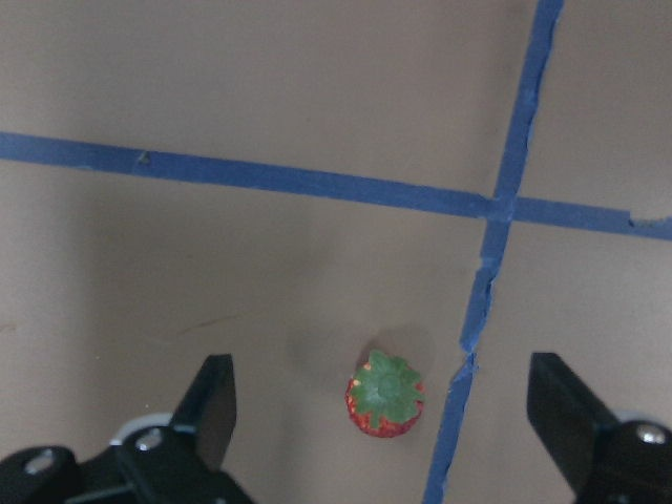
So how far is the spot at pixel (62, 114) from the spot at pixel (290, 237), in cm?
9
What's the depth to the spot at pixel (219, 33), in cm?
17
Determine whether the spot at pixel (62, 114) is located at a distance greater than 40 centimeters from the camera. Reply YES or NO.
NO
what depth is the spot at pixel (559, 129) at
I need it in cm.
19
